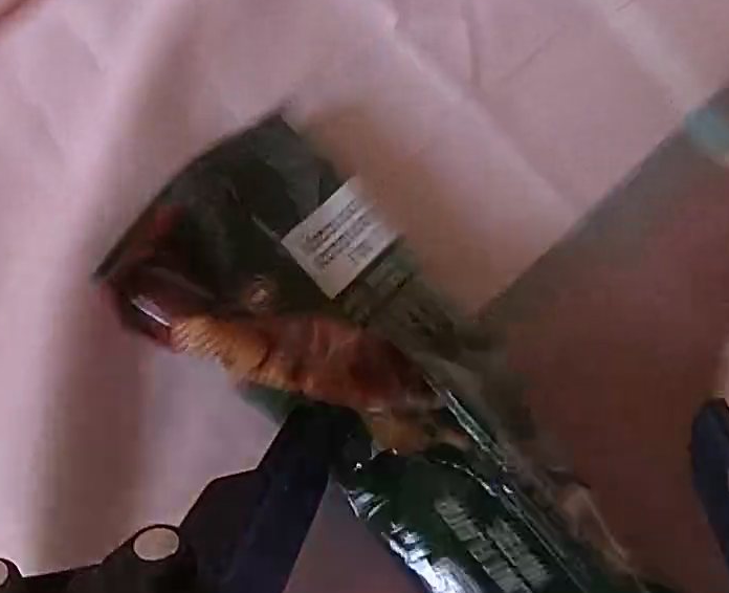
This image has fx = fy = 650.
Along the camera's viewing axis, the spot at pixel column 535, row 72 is 15 centimeters out.
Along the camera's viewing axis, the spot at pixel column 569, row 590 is 11 centimeters out.
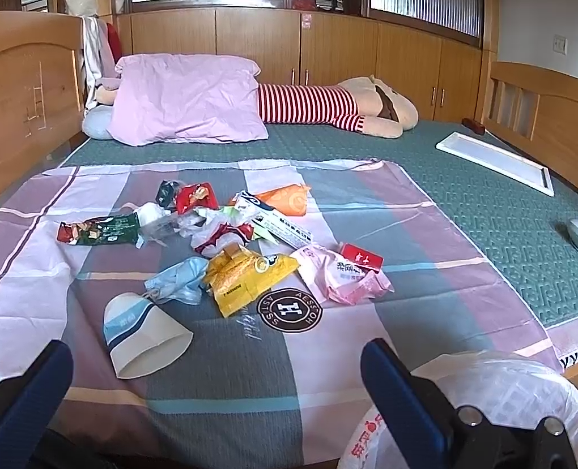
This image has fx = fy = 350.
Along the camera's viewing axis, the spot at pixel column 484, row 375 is 29 centimeters out.
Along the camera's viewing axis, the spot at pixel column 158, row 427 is 28 centimeters out.
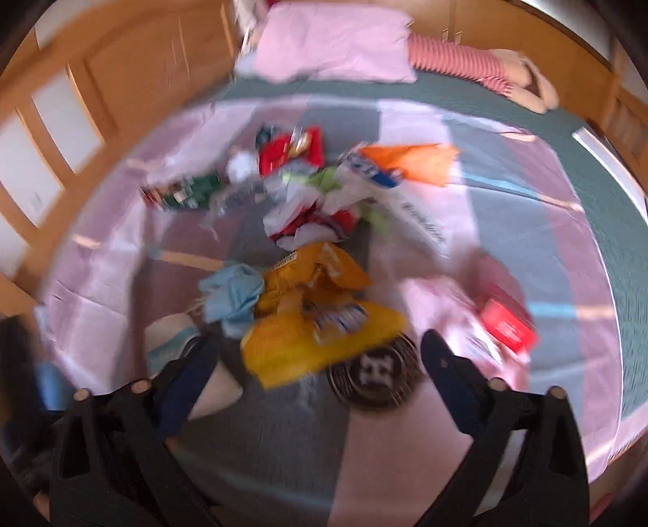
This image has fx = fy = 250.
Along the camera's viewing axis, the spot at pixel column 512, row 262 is 23 centimeters out.
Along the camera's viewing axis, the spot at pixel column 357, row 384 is 19 centimeters out.
